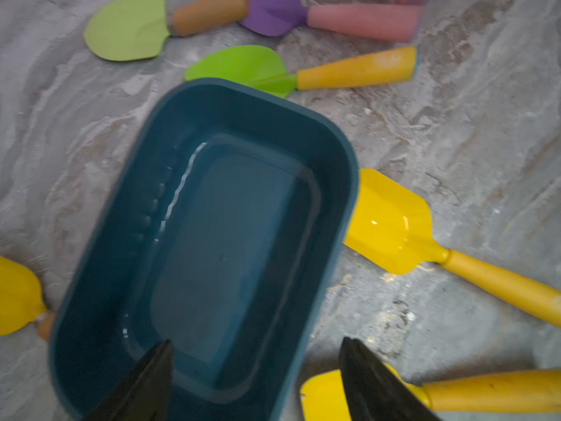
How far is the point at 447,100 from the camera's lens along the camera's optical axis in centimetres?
24.8

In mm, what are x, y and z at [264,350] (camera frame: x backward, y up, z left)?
(-202, -114, 14)

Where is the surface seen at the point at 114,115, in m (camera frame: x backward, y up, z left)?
(-0.239, 0.096, 0.179)

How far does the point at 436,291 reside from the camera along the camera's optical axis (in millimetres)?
222

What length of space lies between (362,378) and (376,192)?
0.517ft

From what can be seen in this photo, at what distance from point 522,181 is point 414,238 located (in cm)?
11.1

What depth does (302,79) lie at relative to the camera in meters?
0.233

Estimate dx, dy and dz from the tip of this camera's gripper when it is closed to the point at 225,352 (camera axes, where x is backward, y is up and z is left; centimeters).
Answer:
(-11.1, -6.7, 4.0)

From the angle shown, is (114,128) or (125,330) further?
(114,128)

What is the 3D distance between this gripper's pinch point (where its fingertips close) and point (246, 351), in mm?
129

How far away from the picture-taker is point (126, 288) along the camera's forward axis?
7.99 inches

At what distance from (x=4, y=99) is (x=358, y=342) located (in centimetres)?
40.8

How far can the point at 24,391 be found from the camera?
0.647ft

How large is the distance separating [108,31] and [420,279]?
397 mm

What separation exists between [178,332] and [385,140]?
25.9 centimetres

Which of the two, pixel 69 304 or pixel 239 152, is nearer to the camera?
pixel 69 304

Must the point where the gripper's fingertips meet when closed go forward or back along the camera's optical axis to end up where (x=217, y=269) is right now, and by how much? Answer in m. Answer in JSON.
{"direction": "forward", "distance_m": 0.122}

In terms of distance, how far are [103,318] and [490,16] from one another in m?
0.454

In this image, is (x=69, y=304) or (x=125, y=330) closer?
(x=69, y=304)

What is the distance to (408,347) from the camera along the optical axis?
0.702ft

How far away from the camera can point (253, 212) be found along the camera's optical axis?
0.225m

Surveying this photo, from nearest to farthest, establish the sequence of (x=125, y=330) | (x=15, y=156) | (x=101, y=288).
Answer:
(x=101, y=288) → (x=125, y=330) → (x=15, y=156)

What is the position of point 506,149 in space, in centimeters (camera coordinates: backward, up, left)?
(-24.2, 5.3, -20.7)

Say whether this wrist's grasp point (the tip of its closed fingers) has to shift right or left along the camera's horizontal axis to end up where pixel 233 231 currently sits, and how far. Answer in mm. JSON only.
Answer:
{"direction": "left", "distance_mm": 36}

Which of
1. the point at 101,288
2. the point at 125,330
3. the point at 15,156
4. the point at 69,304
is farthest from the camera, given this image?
the point at 15,156

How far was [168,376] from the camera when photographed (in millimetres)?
85

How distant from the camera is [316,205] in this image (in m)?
0.225
